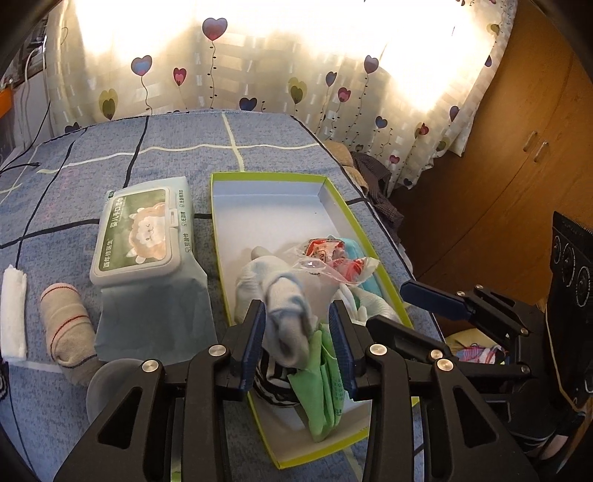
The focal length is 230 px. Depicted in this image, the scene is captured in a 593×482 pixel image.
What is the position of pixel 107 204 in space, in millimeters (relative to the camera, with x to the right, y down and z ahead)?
(-155, -37, 139)

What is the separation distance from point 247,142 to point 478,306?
15.45 inches

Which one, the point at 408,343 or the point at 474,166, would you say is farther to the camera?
the point at 474,166

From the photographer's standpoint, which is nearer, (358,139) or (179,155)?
(179,155)

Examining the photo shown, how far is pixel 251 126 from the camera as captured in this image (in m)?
0.403

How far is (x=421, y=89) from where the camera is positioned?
1.756ft

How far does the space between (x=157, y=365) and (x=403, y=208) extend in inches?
41.30

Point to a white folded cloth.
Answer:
[14,312]

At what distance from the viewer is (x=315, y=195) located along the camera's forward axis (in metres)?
0.309

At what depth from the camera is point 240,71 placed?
40.1 centimetres

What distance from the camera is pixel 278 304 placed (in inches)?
5.09

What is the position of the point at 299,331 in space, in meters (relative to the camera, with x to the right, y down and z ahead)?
(0.003, 0.049, 0.128)

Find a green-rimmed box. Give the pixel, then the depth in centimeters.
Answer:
(339, 200), 27.4 centimeters

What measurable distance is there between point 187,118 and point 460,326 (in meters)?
1.128

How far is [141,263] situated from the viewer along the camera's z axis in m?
0.111

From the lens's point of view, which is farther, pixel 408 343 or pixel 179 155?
pixel 179 155

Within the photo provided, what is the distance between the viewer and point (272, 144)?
0.374m

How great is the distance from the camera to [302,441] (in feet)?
0.421

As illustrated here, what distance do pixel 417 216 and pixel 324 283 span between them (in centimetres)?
90.5

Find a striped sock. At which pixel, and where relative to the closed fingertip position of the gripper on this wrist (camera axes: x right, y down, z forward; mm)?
(271, 378), offset (-15, 52, 3)

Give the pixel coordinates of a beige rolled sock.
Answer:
(67, 334)

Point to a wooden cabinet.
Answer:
(519, 156)

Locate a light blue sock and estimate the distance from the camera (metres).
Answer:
[285, 304], 0.129 metres
